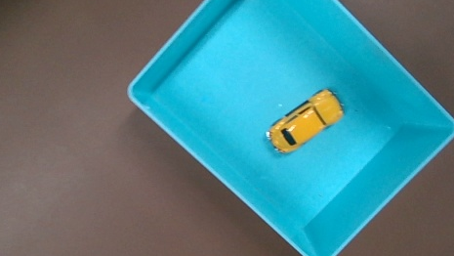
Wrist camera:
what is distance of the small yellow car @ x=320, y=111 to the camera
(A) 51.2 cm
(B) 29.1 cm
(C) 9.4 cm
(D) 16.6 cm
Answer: (A) 51.2 cm
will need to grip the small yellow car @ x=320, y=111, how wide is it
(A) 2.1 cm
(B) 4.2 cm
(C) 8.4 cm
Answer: (B) 4.2 cm
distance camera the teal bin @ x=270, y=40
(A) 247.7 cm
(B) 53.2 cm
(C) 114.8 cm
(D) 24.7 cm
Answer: (B) 53.2 cm
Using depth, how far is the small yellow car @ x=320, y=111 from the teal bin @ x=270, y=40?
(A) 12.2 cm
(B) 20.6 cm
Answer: (A) 12.2 cm
